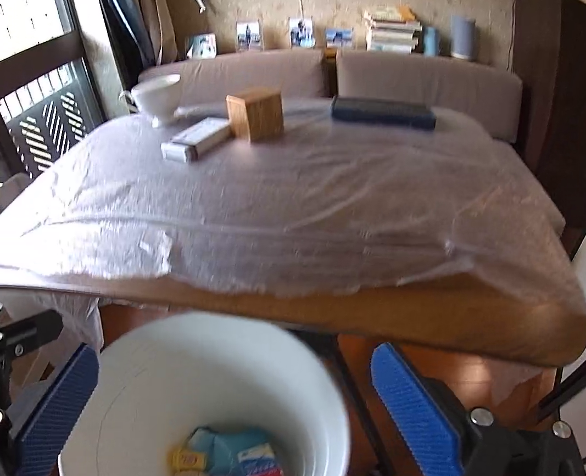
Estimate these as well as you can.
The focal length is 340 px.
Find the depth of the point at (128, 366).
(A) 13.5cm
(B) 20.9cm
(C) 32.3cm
C
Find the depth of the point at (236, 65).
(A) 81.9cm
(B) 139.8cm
B
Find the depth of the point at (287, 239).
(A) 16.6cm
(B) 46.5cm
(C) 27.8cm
C
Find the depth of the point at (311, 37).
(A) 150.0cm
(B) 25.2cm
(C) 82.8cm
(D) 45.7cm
A
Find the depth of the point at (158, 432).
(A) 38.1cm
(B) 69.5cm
A
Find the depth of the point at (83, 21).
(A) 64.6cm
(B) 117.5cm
B
